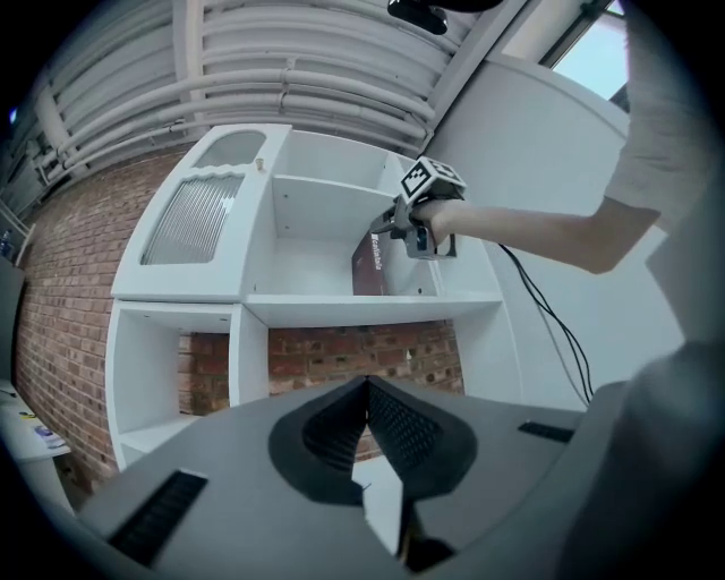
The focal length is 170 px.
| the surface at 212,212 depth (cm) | 25.2 |
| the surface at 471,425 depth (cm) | 4.7 |
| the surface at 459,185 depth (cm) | 22.9 |
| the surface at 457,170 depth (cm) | 95.2 |
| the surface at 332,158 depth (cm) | 57.0 |
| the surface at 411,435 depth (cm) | 6.4 |
